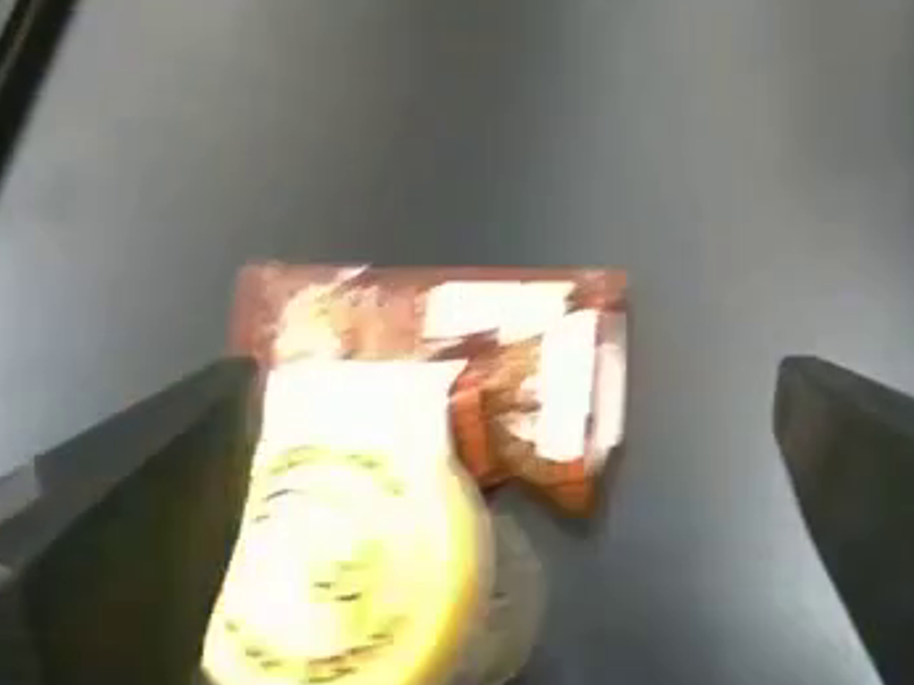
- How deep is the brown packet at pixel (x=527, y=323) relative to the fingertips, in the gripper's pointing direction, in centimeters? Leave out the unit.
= 12.5
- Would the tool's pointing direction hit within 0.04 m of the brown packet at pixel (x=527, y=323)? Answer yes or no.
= No.
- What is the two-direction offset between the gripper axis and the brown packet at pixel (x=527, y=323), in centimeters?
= 1.3 right, 5.0 down
